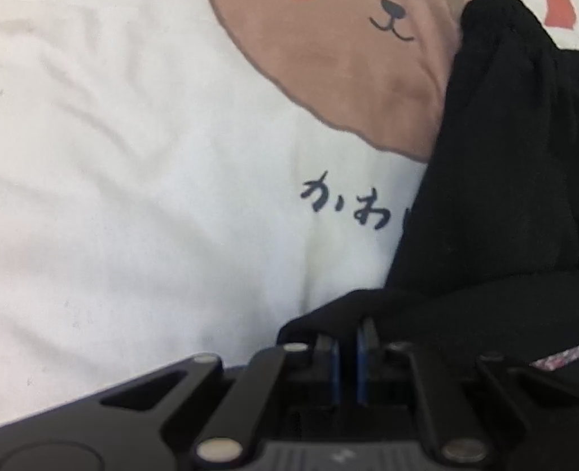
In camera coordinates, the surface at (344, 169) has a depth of 0.187m.
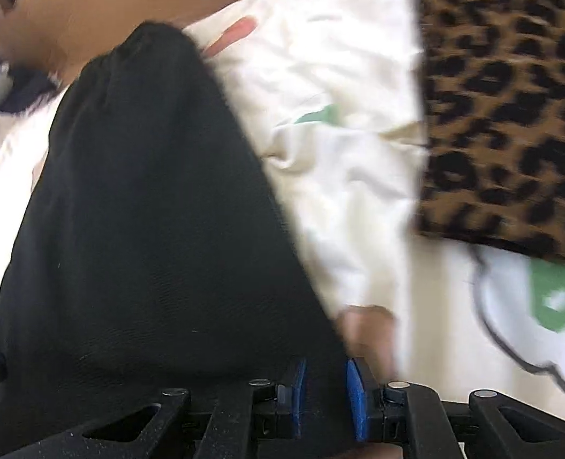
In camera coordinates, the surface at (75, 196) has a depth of 0.363m.
